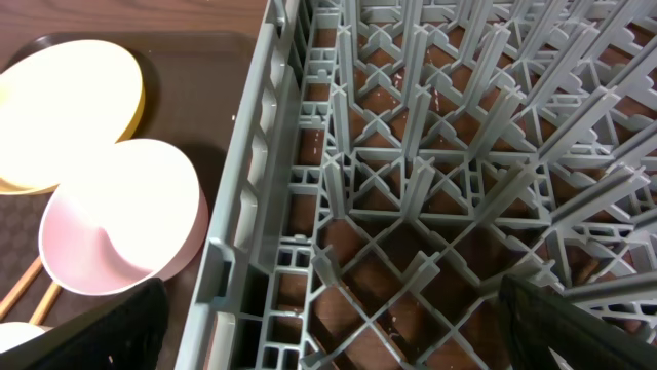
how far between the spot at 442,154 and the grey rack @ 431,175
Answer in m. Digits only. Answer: 0.094
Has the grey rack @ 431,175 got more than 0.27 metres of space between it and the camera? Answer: No.
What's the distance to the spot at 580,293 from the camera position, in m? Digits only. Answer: 0.203
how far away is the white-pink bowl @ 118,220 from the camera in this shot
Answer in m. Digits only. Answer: 0.280
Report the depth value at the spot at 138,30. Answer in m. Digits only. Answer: 0.394
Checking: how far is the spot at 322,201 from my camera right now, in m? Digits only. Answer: 0.268
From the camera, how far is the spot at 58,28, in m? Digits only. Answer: 0.412
